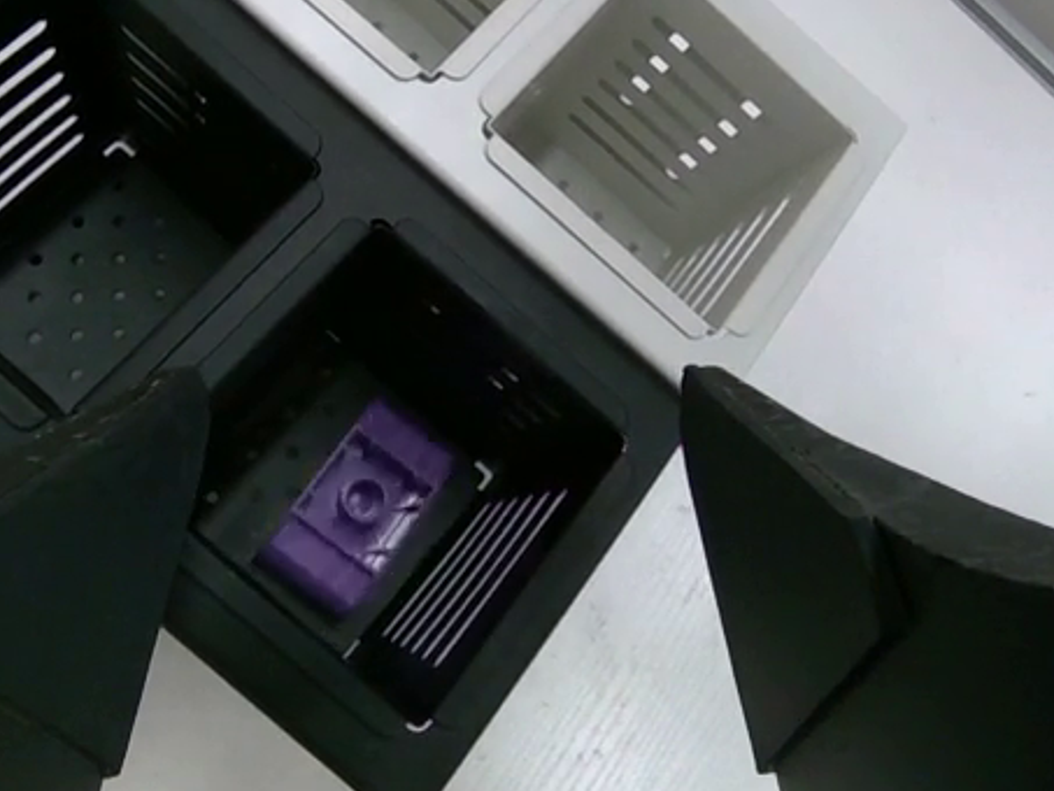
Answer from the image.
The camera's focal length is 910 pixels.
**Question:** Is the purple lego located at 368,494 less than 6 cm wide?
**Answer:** Yes.

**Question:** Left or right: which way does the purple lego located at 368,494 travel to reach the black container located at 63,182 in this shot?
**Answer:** Left.

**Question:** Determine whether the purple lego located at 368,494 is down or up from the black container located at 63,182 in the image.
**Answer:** Down.

